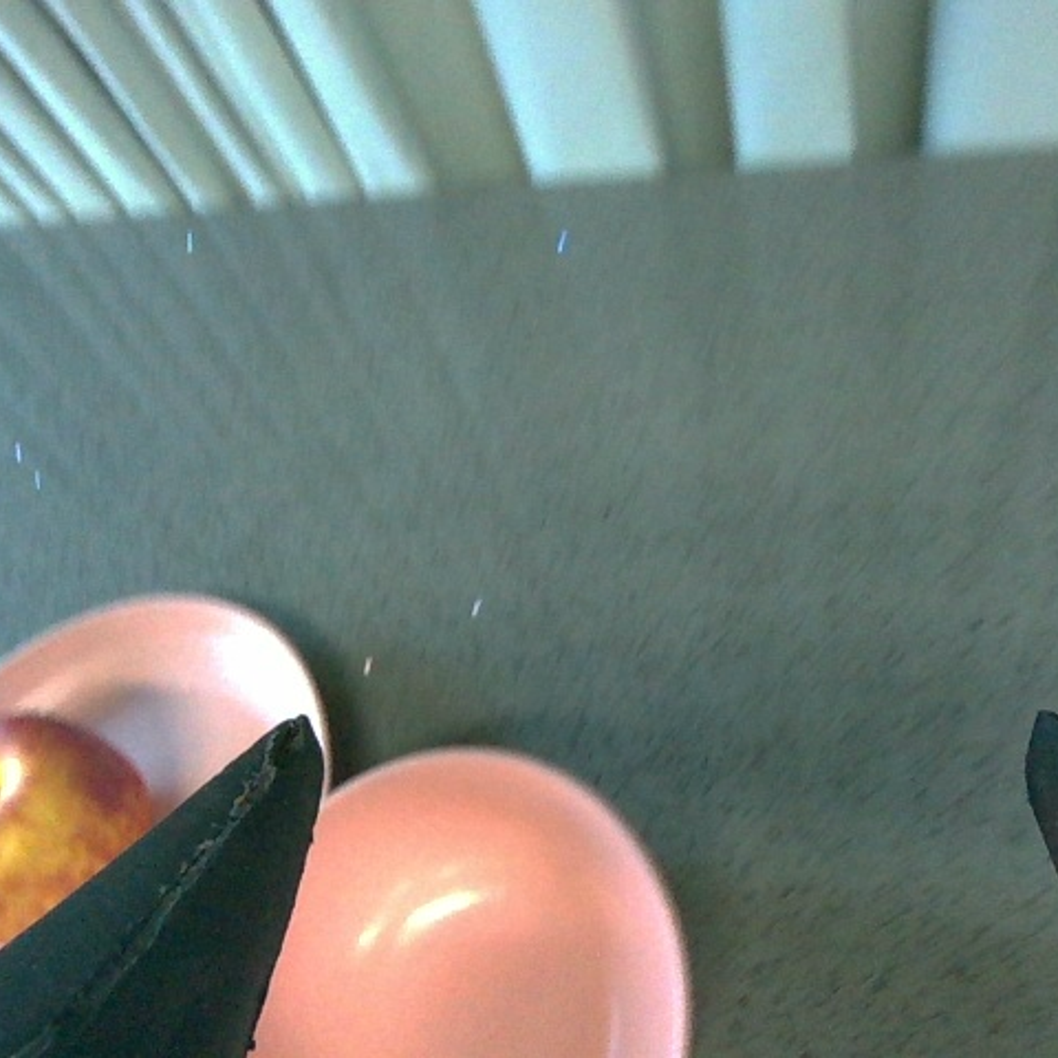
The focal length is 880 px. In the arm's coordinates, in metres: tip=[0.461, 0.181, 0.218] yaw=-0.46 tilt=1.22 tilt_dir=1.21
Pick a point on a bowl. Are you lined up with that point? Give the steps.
Bowl: at (477, 929)
Going straight down, the gripper lands at: (781, 1036)
Gap right in the image ≈ -0.092 m
Gap up in the image ≈ 0.033 m
Image right, in the arm's axes = (cos(yaw), sin(yaw)) = (cos(-0.46), sin(-0.46)) = (0.896, -0.444)
Image up, in the arm's axes = (-sin(yaw), cos(yaw)) = (0.444, 0.896)
Move = gap right · image right + gap up · image up = -0.092 · (0.896, -0.444) + 0.033 · (0.444, 0.896) = (-0.068, 0.070) m
New position = tip + move = (0.461, 0.181) + (-0.068, 0.070) = (0.393, 0.251) m
Length of the move = √((-0.068)² + 0.070²) = 0.098 m
Lined up (within 0.02 m)? 0.098 ≥ 0.02, so no
